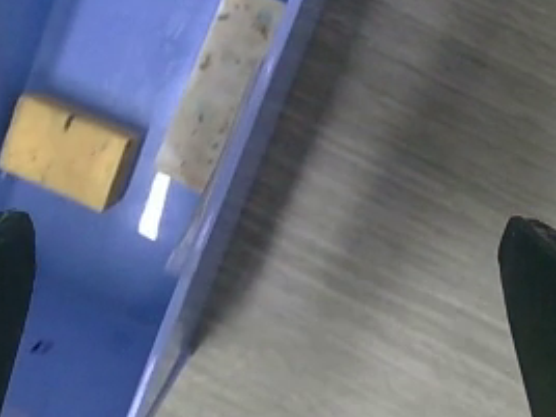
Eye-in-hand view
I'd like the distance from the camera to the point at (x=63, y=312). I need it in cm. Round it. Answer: 23 cm
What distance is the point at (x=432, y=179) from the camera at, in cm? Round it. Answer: 22 cm
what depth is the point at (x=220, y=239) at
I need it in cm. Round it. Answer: 20 cm
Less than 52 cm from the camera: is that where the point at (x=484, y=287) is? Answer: yep
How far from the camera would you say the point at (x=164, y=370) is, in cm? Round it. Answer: 20 cm
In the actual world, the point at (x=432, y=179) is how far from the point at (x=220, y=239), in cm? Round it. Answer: 6 cm
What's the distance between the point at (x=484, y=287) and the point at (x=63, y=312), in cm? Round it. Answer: 12 cm
